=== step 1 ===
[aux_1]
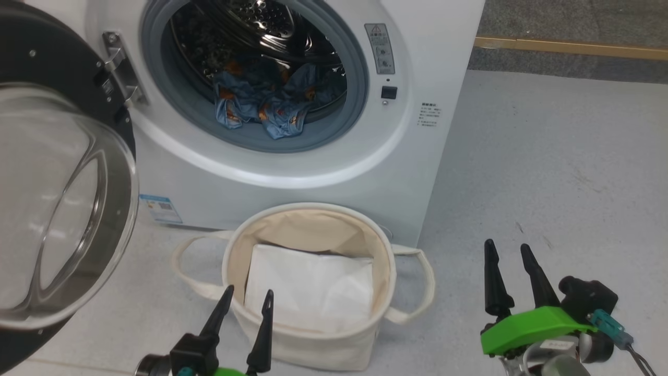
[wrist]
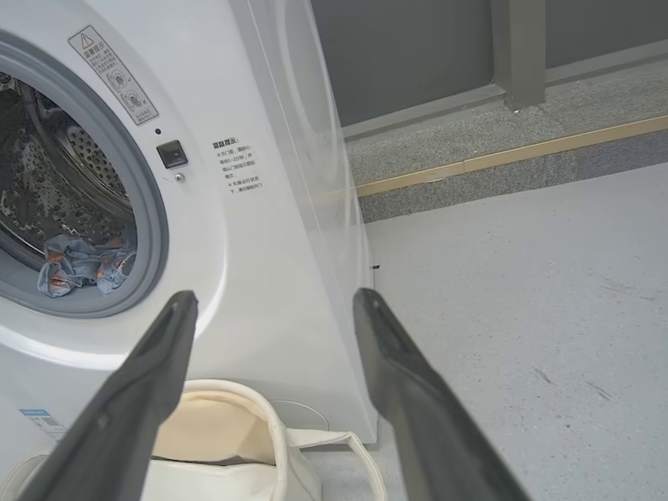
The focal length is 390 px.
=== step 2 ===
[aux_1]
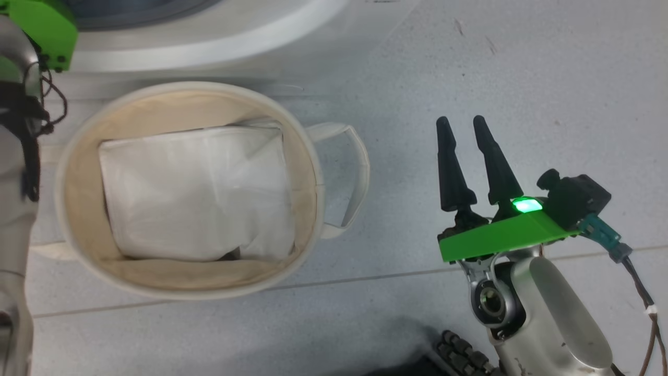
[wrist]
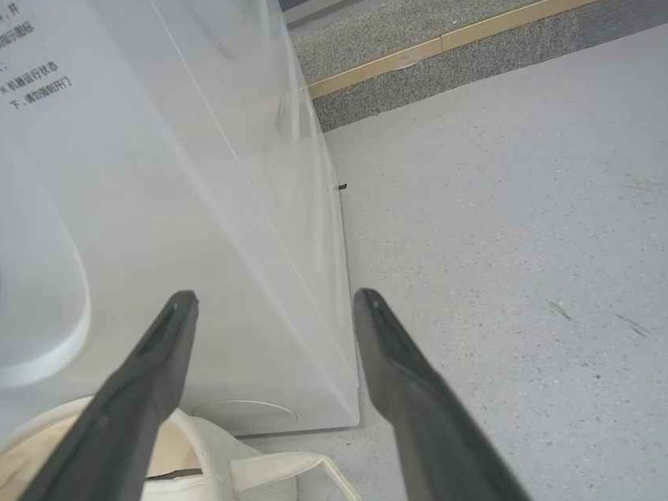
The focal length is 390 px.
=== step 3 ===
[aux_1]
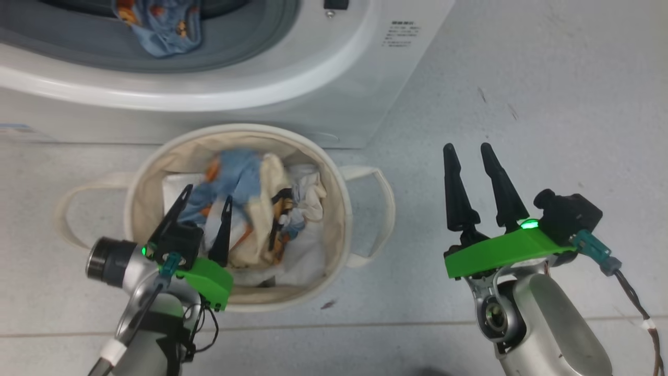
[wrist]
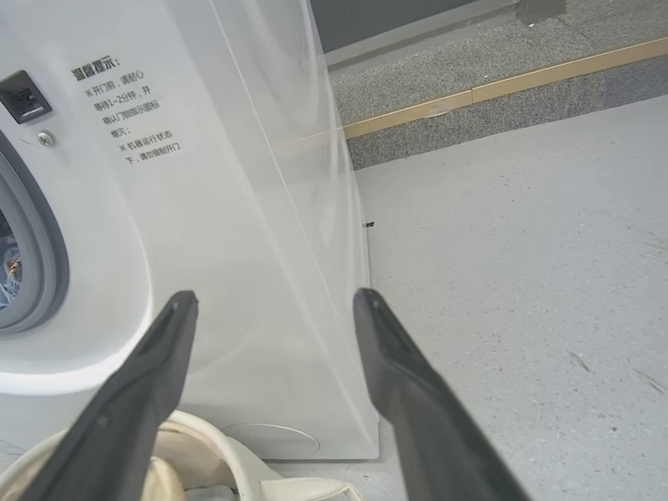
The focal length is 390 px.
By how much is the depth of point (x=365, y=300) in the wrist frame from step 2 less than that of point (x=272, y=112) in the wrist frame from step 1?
220 mm

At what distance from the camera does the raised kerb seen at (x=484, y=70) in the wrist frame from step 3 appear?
About 886 mm

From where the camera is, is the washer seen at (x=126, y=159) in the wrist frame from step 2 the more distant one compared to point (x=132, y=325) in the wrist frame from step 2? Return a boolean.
False

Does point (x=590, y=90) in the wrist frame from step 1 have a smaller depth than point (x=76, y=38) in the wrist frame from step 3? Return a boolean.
False

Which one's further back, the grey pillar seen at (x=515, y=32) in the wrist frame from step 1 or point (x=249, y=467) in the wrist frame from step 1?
The grey pillar seen at (x=515, y=32) in the wrist frame from step 1

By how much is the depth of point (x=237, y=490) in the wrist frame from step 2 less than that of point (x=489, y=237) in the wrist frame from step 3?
442 mm

